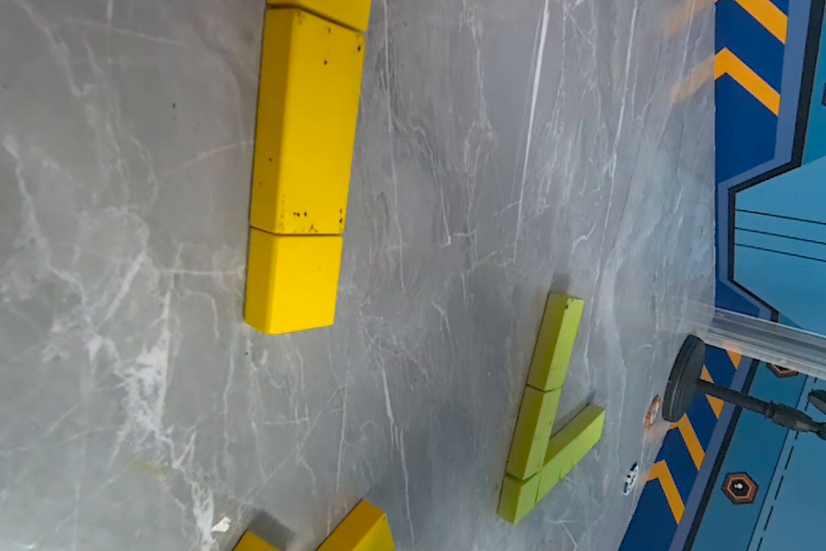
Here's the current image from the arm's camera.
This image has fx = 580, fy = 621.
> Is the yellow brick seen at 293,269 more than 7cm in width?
no
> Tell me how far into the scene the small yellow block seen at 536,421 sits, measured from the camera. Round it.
39cm
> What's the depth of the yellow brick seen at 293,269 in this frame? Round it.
19cm
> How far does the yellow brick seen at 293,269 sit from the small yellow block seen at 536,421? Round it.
25cm
